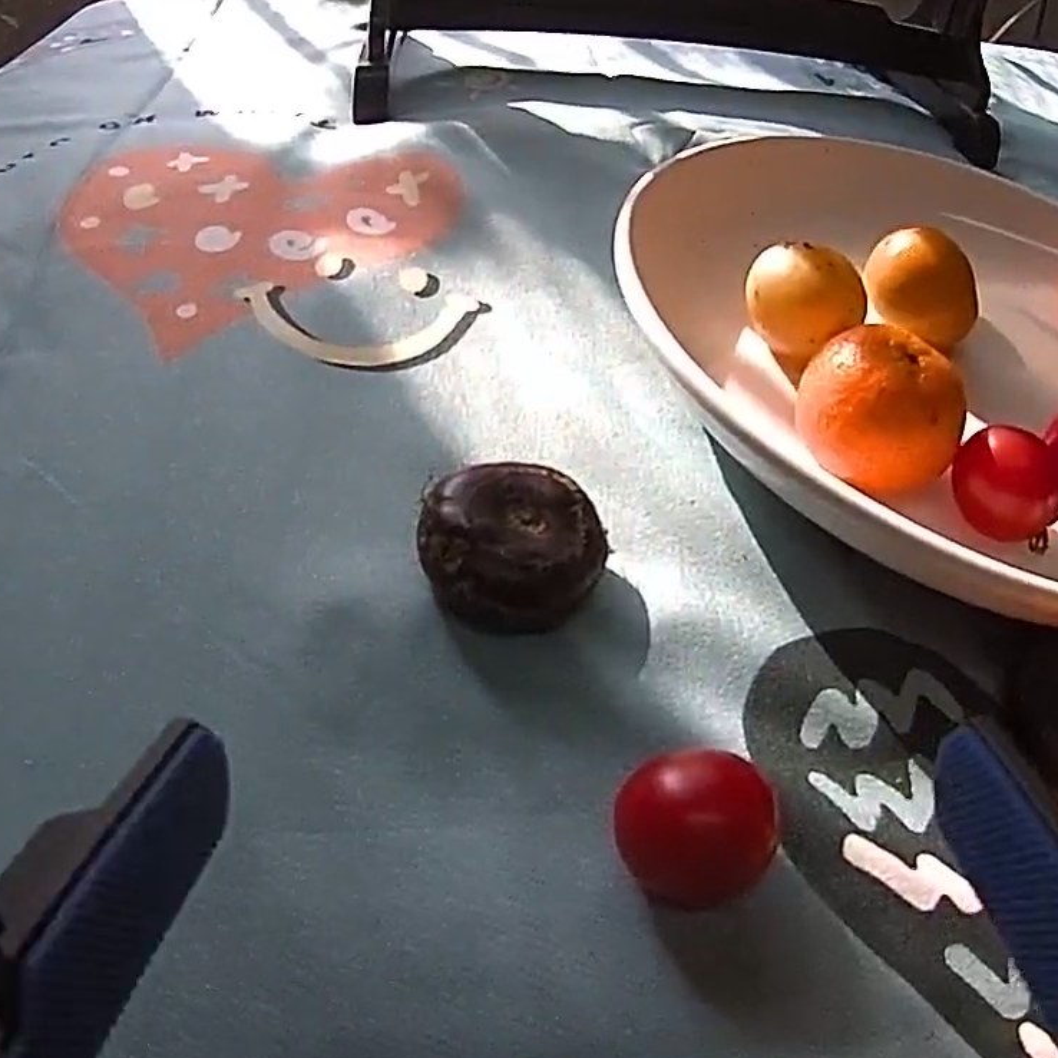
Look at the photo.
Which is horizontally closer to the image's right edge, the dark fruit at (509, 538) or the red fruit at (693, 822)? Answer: the red fruit
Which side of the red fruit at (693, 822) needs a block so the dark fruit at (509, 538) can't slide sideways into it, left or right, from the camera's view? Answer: left
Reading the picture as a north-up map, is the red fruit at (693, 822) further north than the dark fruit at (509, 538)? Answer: no
